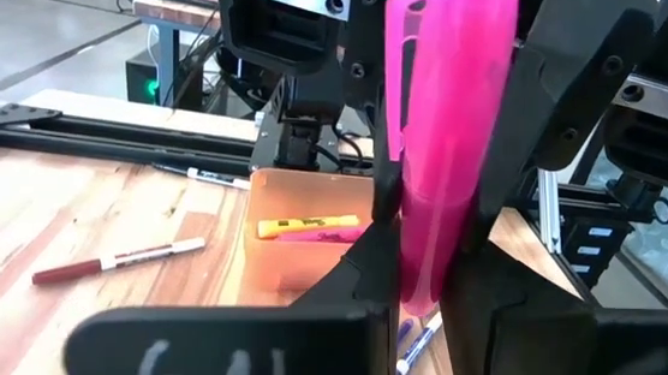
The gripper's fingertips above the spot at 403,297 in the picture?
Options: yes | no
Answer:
yes
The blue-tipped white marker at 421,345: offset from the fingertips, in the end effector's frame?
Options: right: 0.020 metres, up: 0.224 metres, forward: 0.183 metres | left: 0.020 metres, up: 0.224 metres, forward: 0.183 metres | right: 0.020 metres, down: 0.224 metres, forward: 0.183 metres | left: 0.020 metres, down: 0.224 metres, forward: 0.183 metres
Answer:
right: 0.020 metres, down: 0.224 metres, forward: 0.183 metres
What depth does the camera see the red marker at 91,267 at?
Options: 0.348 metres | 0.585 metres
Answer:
0.348 metres
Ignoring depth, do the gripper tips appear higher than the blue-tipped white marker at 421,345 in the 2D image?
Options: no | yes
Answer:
yes
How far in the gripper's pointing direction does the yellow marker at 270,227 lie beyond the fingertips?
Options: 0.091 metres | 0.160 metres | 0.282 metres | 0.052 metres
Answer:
0.282 metres
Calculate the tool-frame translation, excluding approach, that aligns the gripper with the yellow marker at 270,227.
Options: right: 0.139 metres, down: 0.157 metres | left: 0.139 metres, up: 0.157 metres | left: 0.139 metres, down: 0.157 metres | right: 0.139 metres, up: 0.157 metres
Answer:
left: 0.139 metres, down: 0.157 metres
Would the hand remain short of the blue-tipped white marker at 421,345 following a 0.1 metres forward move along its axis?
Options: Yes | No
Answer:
Yes
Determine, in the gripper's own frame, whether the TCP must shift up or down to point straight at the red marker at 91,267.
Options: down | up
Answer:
down
